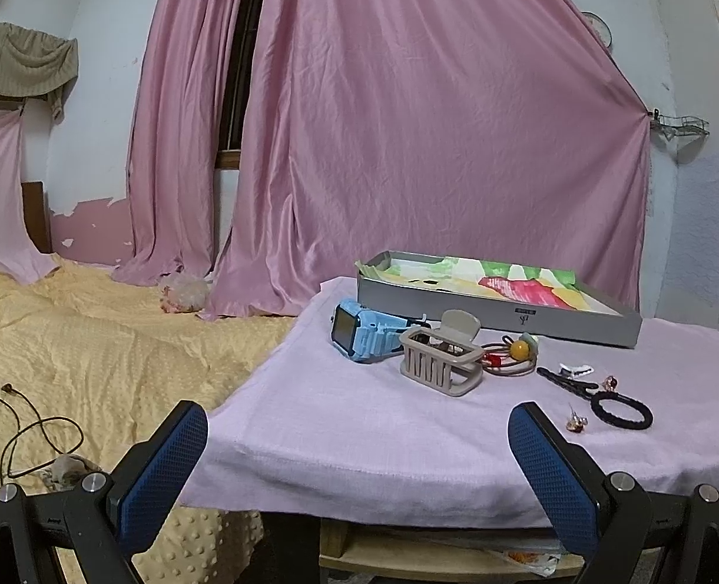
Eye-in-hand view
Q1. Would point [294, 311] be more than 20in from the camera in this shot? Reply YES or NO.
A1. YES

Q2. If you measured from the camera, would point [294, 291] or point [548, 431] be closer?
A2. point [548, 431]

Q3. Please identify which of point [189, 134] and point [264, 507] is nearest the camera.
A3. point [264, 507]

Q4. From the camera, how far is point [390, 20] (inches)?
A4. ~42.0in

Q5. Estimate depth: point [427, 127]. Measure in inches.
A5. ~44.8in

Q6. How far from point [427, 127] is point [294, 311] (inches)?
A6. ~29.9in

